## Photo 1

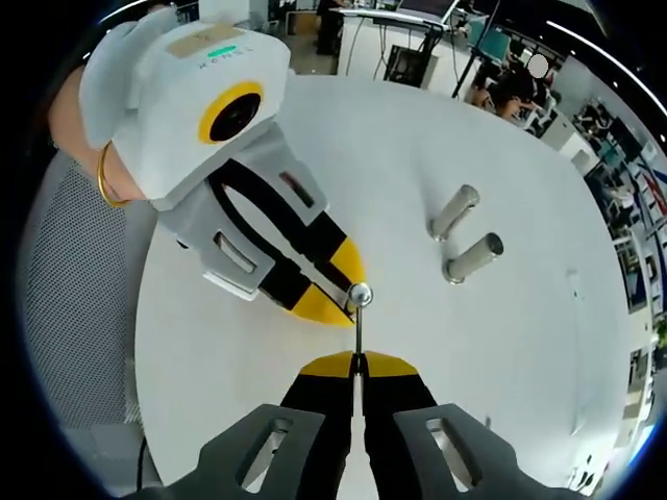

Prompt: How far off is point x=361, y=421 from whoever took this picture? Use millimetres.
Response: Around 133 millimeters.

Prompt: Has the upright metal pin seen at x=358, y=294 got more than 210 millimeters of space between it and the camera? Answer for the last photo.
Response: no

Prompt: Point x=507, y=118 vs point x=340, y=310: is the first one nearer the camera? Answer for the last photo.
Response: no

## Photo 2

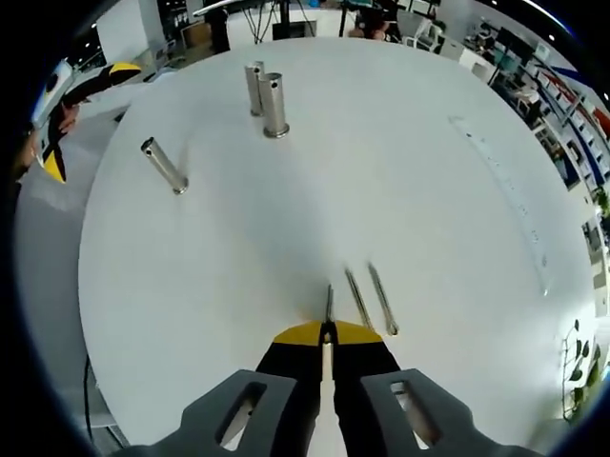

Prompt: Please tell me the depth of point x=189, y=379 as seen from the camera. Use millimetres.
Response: I'd say 97 millimeters.

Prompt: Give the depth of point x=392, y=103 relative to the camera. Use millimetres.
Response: Somewhere near 222 millimeters.

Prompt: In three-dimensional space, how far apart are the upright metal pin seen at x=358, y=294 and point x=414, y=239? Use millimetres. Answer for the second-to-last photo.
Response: That's roughly 115 millimeters.

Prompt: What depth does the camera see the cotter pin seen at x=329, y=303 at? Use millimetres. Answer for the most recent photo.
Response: About 128 millimeters.

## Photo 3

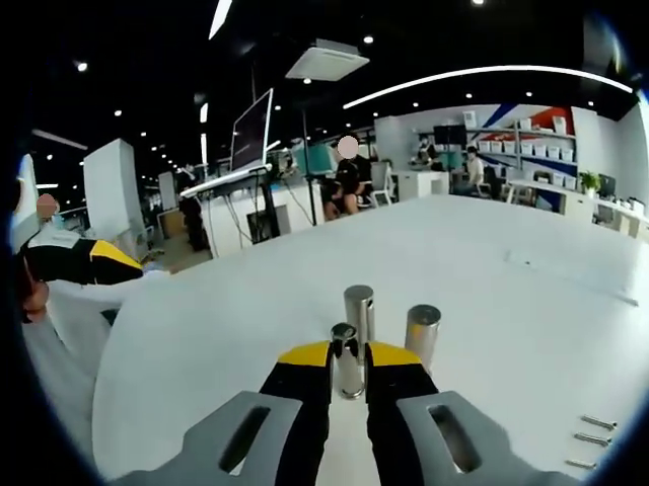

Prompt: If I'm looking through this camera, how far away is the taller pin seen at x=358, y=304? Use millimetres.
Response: Depth: 130 millimeters.

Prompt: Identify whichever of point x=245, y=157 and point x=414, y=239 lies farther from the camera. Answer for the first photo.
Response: It would be point x=414, y=239.

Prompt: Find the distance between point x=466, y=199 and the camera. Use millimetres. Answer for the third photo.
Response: 752 millimeters from the camera.

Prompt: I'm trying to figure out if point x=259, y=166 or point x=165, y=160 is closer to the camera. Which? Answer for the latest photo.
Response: The closer one is point x=259, y=166.

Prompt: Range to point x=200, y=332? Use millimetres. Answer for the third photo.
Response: Roughly 191 millimeters from the viewpoint.

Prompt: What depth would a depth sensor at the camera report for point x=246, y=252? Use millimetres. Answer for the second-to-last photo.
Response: About 137 millimeters.

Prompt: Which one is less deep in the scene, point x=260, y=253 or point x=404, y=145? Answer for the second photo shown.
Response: I'd say point x=260, y=253.

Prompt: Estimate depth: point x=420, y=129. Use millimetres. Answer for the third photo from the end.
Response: It's 289 millimeters away.

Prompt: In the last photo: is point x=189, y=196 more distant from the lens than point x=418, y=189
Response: no

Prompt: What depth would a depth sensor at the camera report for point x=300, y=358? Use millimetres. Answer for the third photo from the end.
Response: The depth is 150 millimeters.

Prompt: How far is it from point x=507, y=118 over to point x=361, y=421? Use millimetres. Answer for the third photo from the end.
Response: Around 2350 millimeters, point to point.

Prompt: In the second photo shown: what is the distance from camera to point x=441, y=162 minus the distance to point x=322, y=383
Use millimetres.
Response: Something like 78 millimeters.

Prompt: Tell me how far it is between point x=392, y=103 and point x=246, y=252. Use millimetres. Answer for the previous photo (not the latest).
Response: It comes to 259 millimeters.

